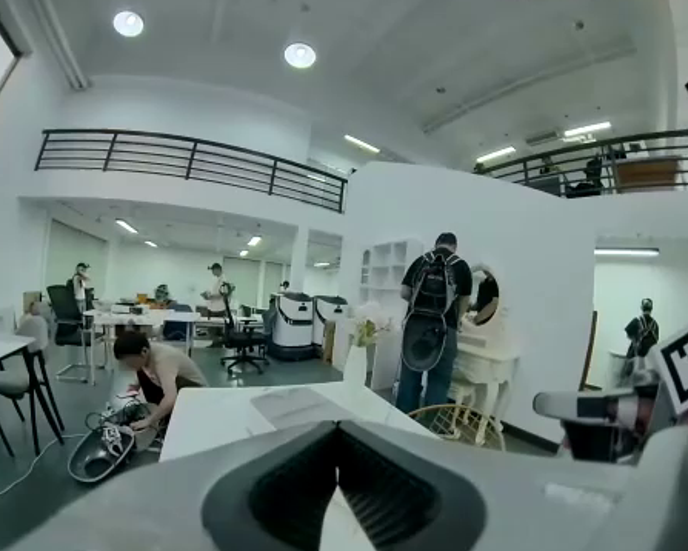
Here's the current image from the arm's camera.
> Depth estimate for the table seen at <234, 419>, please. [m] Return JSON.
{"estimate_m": 0.514}
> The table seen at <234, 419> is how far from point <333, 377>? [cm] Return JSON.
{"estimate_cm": 240.9}
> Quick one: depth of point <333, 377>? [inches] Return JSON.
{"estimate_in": 107.9}
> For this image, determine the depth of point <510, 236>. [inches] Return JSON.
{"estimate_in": 76.9}
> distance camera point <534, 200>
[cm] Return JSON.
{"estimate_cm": 178.1}
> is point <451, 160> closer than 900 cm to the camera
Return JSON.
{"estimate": true}
